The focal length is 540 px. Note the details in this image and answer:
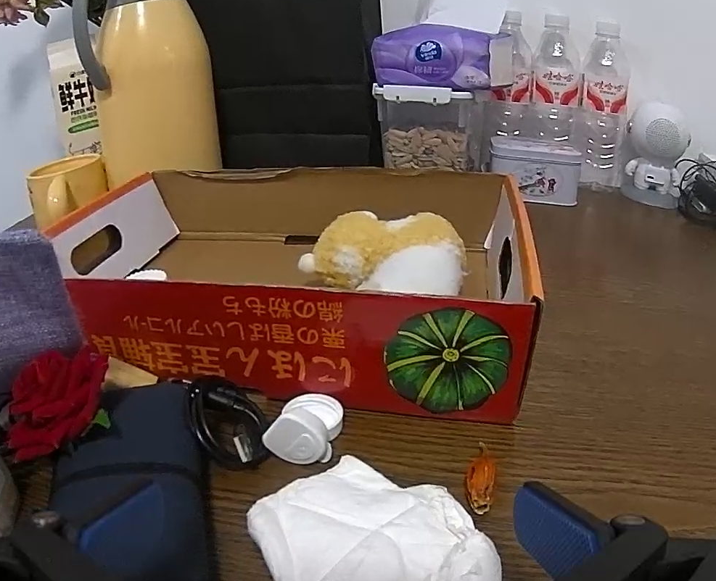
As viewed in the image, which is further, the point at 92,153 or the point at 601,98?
the point at 92,153

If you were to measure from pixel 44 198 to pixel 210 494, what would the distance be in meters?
0.462

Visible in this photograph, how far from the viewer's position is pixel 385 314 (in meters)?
0.242

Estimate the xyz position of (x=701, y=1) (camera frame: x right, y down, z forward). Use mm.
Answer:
(453, -403, 535)

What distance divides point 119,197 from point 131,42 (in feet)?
0.637

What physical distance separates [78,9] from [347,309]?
45.0 centimetres

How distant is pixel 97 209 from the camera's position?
403mm

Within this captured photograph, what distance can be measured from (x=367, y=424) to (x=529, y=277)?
0.357 ft

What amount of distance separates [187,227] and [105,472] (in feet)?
1.120

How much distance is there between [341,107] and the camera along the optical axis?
617 millimetres

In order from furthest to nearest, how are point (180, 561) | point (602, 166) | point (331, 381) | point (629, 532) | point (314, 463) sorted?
point (602, 166) → point (331, 381) → point (314, 463) → point (180, 561) → point (629, 532)

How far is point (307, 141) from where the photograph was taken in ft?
2.114

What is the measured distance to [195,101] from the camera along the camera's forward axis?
0.549m

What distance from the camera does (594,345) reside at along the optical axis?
0.329 m

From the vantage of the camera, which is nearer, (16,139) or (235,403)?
(235,403)

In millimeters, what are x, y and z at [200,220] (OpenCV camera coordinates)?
(-148, -68, 495)

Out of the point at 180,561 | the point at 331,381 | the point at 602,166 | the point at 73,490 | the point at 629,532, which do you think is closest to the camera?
the point at 629,532

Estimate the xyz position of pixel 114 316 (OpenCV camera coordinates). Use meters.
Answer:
(-0.133, 0.012, 0.274)

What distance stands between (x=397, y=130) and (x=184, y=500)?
503mm

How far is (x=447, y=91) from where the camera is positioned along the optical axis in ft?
1.795

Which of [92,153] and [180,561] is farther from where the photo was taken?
[92,153]

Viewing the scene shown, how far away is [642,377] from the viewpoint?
11.59 inches

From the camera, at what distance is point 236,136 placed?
2.185ft
